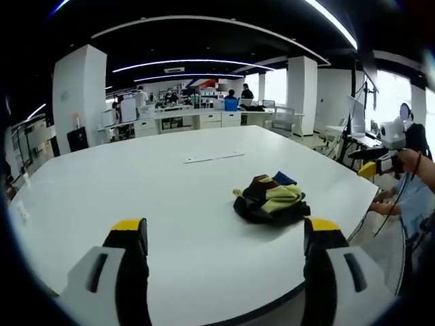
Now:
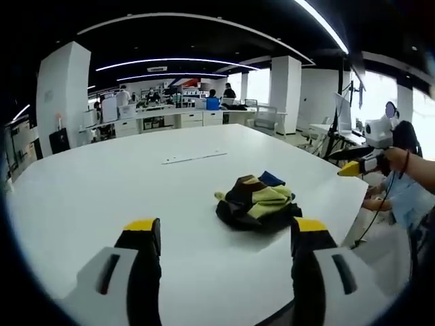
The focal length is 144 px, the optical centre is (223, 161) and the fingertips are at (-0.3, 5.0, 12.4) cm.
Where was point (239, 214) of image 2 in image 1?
[254, 208]
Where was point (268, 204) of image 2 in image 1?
[280, 200]
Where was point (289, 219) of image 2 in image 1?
[299, 216]
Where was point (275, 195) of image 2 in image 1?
[286, 193]
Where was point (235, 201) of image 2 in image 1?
[251, 197]
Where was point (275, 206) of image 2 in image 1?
[286, 202]
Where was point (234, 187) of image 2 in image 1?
[250, 185]
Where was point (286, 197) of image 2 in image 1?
[296, 195]
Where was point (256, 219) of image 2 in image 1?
[268, 213]
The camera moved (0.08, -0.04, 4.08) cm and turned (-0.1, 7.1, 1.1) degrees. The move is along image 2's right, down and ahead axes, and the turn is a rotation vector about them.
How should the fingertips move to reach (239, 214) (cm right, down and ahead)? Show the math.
Same point in image 1: (254, 208)
Lens distortion: small
With the camera's turn undone = (254, 208) rotated by (0.1, -7.1, -1.1) degrees = (237, 206)
Shift in y = 206 - 214 = -8 px, too small to triangulate
Depth by eye ≈ 26.3 cm
Right of the camera ≈ 3.1 cm
Down from the camera ≈ 10.3 cm
From the fingertips = (right, down, depth) - fingertips = (3.1, 10.3, 26.3) - (-0.3, 5.0, 12.4) = (3.4, 5.3, 13.9) cm
Is that point where the fingertips would close? no
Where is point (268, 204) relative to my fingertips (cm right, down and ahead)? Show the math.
Same point in image 1: (280, 200)
Lens distortion: small
With the camera's turn undone = (280, 200) rotated by (0.1, -7.1, -1.1) degrees = (261, 197)
Shift in x = 261 - 268 = -7 px, too small to triangulate
Depth by eye ≈ 27.5 cm
Right of the camera ≈ 9.2 cm
Down from the camera ≈ 8.8 cm
From the fingertips = (right, down, depth) - fingertips = (9.2, 8.8, 27.5) - (-0.3, 5.0, 12.4) = (9.5, 3.8, 15.1) cm
Is that point where the fingertips would close? no
